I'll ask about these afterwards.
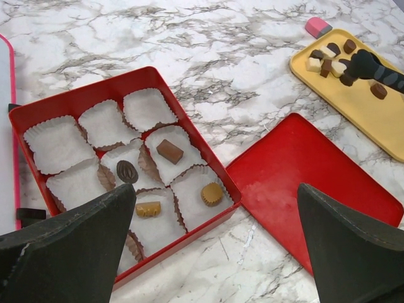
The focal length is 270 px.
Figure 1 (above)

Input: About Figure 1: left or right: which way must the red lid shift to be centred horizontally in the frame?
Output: left
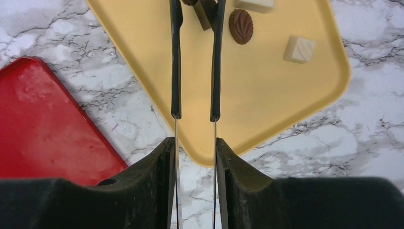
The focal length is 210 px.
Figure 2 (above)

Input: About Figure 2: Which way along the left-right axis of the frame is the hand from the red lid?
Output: right
